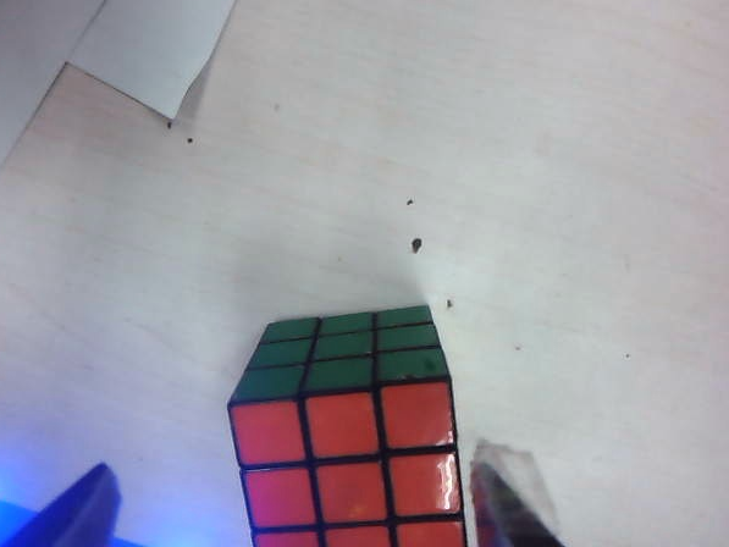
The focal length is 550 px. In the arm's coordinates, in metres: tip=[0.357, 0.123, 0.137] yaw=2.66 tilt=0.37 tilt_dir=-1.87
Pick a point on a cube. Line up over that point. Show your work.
Cube: pixel (342, 407)
Spot straight below the gripper: (340, 321)
Gap right in the image ≈ 0.004 m
Gap up in the image ≈ -0.010 m
Image right, in the arm's axes = (cos(yaw), sin(yaw)) = (cos(2.66), sin(2.66)) = (-0.886, 0.463)
Image up, in the arm's axes = (-sin(yaw), cos(yaw)) = (-0.463, -0.886)
Move = gap right × image right + gap up × image up = 0.004 × (-0.886, 0.463) + (-0.010) × (-0.463, -0.886) = (0.001, 0.011) m
New position = tip + move = (0.357, 0.123) + (0.001, 0.011) = (0.358, 0.134) m
Length of the move = √(0.001² + 0.011²) = 0.011 m
Lined up already (within 0.02 m)? 0.011 < 0.02, so yes
